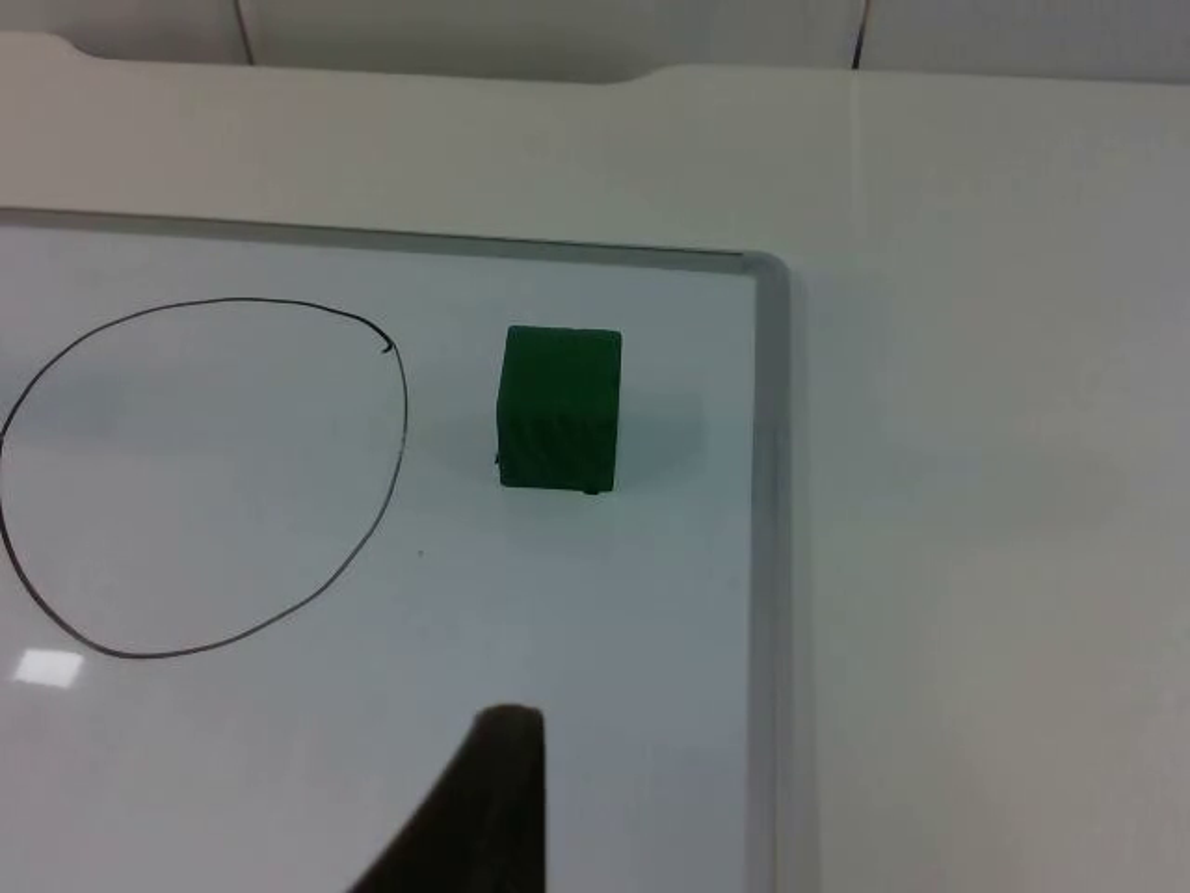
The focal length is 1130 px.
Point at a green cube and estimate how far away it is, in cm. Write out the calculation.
Position in the image: (558, 410)
Edge pixels: (554, 488), (562, 328)
Size in the image = √((562 − 554)² + (488 − 328)²) = 160 px
Real size ≈ 6.7 cm
Distance = focal length × real size ÷ size in the image = 1130 × 6.7 ÷ 160 = 47.3 cm
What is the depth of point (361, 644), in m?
0.435
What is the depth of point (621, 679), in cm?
42.4
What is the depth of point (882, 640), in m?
0.438
